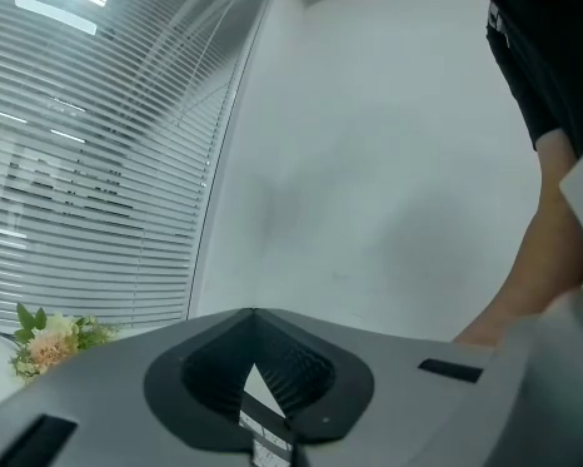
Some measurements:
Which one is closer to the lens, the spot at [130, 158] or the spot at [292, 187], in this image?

spot at [130, 158]

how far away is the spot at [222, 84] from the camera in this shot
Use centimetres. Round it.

52

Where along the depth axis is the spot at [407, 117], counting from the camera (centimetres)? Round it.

58

